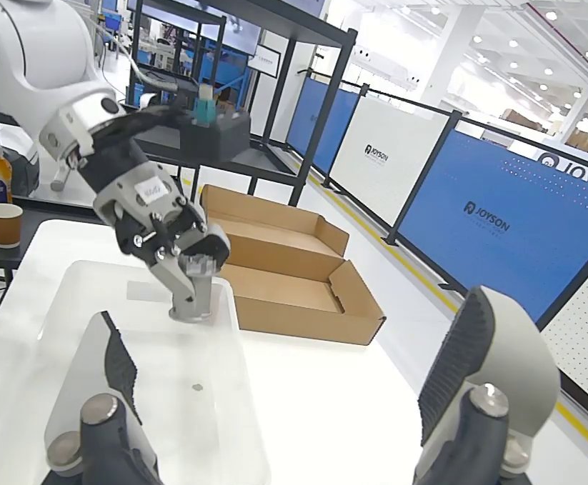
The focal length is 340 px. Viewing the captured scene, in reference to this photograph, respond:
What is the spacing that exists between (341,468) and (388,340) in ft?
4.481

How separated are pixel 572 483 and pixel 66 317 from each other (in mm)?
1712

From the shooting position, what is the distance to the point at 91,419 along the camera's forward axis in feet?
0.233

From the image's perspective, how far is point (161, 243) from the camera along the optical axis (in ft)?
1.035

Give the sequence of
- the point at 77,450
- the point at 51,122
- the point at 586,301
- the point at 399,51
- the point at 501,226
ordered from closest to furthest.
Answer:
the point at 77,450 → the point at 51,122 → the point at 586,301 → the point at 501,226 → the point at 399,51

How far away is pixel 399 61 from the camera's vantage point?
5110mm

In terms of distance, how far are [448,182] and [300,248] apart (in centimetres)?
227.6

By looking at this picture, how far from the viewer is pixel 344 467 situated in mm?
358

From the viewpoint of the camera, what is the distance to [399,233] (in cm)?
304.3

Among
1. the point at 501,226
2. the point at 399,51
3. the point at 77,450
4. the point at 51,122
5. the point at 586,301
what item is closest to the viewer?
the point at 77,450

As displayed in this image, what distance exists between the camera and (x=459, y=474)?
58 millimetres

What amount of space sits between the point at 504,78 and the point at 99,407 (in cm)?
635.1

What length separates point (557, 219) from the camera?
1911 mm

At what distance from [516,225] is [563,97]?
453.9 centimetres

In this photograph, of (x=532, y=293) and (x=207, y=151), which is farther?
(x=532, y=293)

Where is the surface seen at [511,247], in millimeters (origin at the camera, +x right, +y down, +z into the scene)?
(1380, 42, 2121)

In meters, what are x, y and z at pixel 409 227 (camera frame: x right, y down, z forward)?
(0.979, -0.104, 2.942)

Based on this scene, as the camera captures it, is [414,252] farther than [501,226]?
Yes

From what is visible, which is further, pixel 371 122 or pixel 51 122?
pixel 371 122

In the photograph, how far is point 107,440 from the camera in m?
0.068

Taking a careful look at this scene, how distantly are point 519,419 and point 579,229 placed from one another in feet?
7.539

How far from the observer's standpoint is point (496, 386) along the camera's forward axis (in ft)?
0.245

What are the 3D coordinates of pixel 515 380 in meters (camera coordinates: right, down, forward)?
(0.051, 0.032, 0.074)
